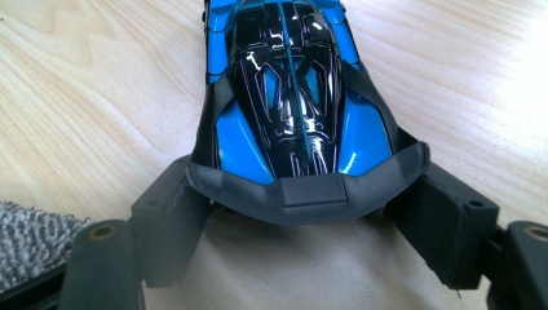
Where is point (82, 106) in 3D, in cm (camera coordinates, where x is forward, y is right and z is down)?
(13.2, -9.1, -2.3)

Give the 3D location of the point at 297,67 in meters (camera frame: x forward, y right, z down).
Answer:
(0.084, 0.007, -0.026)

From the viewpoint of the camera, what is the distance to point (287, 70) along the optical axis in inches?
3.29

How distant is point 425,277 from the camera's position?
0.306 ft

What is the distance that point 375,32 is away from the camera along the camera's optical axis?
0.157m

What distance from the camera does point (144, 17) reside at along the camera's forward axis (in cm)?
16.6

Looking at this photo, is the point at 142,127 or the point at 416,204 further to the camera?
the point at 142,127

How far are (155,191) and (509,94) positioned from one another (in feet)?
0.525

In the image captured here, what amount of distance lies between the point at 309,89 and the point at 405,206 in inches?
1.72

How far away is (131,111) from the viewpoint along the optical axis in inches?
5.13

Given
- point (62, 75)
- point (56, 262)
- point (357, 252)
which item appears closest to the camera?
point (56, 262)

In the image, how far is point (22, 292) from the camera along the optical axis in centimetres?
5.2

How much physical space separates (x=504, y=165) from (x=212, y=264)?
0.398ft

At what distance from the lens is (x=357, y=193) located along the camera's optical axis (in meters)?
0.065

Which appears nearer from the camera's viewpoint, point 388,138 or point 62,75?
point 388,138

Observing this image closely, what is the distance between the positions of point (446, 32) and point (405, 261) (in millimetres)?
131

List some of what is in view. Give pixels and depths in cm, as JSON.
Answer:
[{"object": "grey folded cloth", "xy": [32, 239], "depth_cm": 6.6}]

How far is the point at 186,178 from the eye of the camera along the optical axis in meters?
0.077
